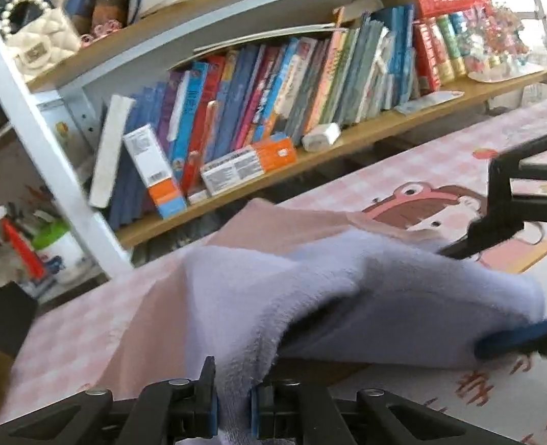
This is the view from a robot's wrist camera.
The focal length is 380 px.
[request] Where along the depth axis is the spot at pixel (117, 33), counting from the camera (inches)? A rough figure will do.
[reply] 18
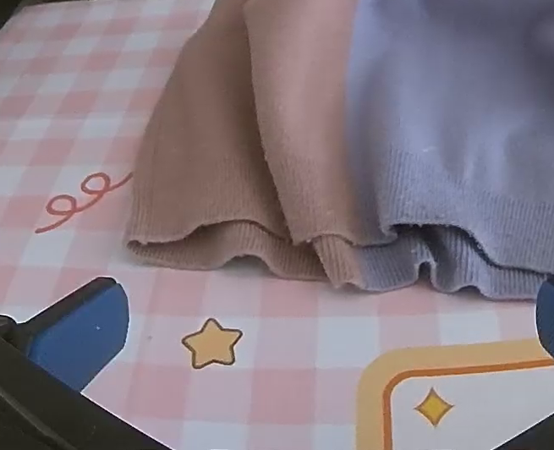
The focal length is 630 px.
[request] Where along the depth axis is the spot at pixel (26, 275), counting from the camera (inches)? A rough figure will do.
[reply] 12
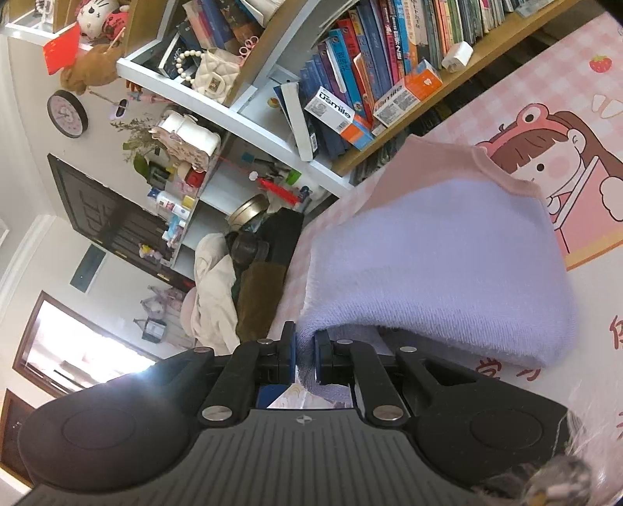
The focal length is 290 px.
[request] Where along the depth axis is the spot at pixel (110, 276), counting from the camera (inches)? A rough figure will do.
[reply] 93
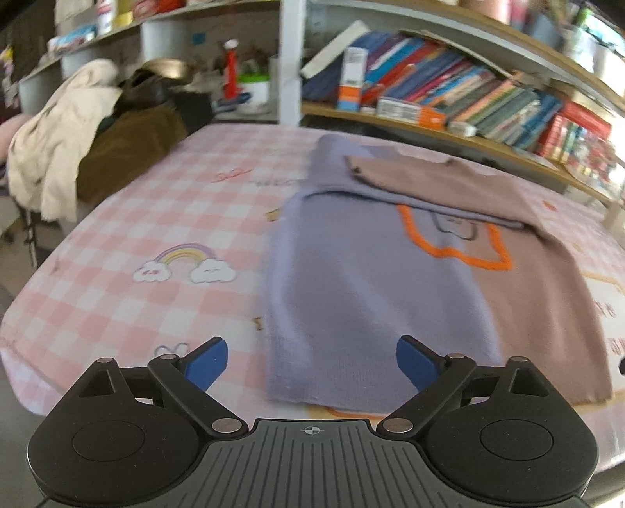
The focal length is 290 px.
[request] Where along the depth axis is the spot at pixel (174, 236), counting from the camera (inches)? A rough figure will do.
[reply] 11
